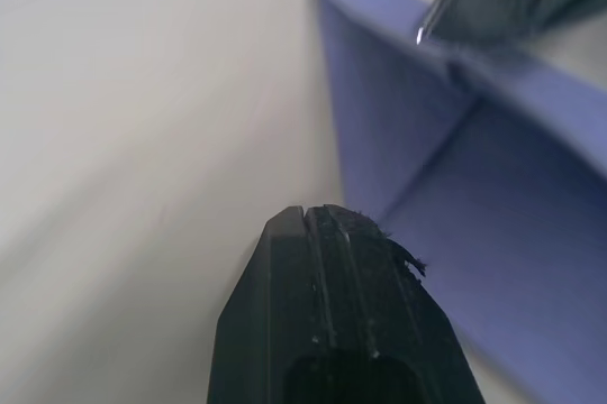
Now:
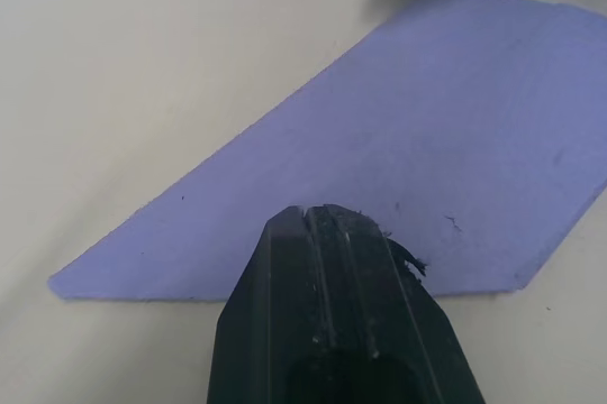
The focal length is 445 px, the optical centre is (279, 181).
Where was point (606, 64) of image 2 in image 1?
out of view
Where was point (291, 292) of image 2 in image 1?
on the gripper
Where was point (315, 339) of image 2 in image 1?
on the gripper
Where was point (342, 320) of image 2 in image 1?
on the gripper
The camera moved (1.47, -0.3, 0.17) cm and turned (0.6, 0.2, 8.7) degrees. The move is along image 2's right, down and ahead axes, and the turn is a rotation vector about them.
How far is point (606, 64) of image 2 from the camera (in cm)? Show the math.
Same point in image 1: out of view, so can't triangulate
Estimated depth: about 11.0 cm
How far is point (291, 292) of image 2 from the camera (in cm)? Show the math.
Same point in image 1: it moves with the camera, so can't triangulate
Estimated depth: about 6.3 cm
